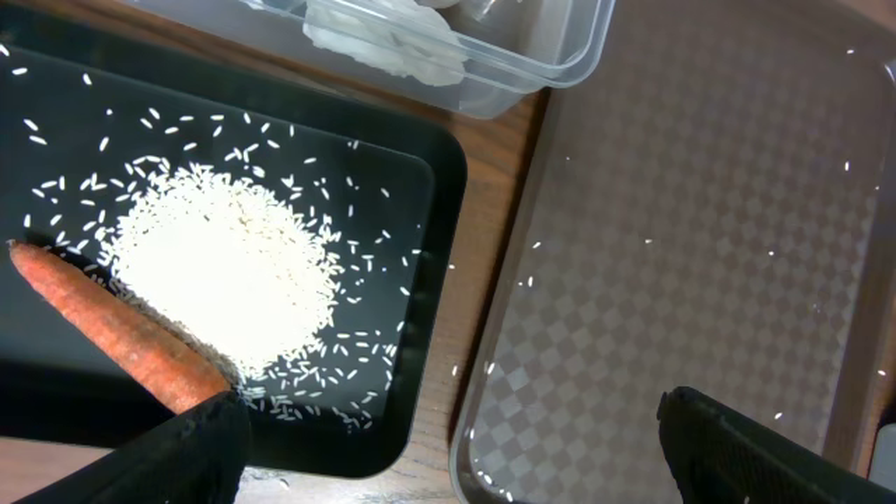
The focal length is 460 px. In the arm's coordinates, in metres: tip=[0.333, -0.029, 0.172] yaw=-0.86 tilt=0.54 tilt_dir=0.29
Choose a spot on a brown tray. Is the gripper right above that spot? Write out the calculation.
Brown tray: at (707, 209)
Going straight down, the gripper lands at: (378, 318)
Offset right in the image ≈ 0.227 m
Offset up in the image ≈ 0.074 m
Image right, in the arm's axes = (cos(yaw), sin(yaw)) = (cos(-0.86), sin(-0.86)) = (0.652, -0.758)
Image up, in the arm's axes = (-sin(yaw), cos(yaw)) = (0.758, 0.652)
Move = offset right * image right + offset up * image up = 0.227 * (0.652, -0.758) + 0.074 * (0.758, 0.652) = (0.204, -0.124) m
Goal = tip + move = (0.333, -0.029) + (0.204, -0.124) = (0.537, -0.153) m
Length of the move = sqrt(0.204^2 + (-0.124)^2) = 0.239 m
Lined up (within 0.02 m)? 0.239 >= 0.02, so no
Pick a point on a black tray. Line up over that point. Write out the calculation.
Black tray: at (73, 401)
Going straight down, the gripper lands at: (378, 318)
Offset right in the image ≈ -0.156 m
Offset up in the image ≈ -0.041 m
Image right, in the arm's axes = (cos(yaw), sin(yaw)) = (cos(-0.86), sin(-0.86)) = (0.652, -0.758)
Image up, in the arm's axes = (-sin(yaw), cos(yaw)) = (0.758, 0.652)
Move = offset right * image right + offset up * image up = -0.156 * (0.652, -0.758) + (-0.041) * (0.758, 0.652) = (-0.133, 0.092) m
Goal = tip + move = (0.333, -0.029) + (-0.133, 0.092) = (0.200, 0.063) m
Length of the move = sqrt((-0.133)^2 + 0.092^2) = 0.162 m
Already lined up (within 0.02 m)? 0.162 >= 0.02, so no
